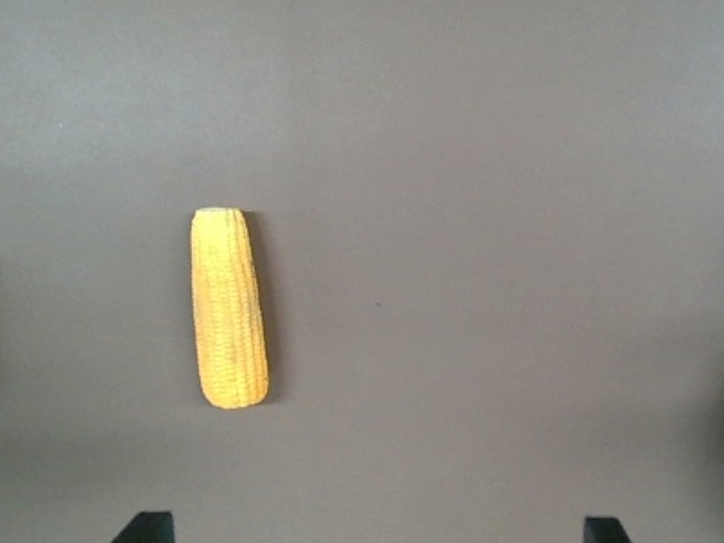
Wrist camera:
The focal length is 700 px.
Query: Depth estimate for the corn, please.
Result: about 20.7 inches
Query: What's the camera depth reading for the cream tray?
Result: No cream tray in view, so I can't say.
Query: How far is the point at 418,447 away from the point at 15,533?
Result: about 14.1 inches
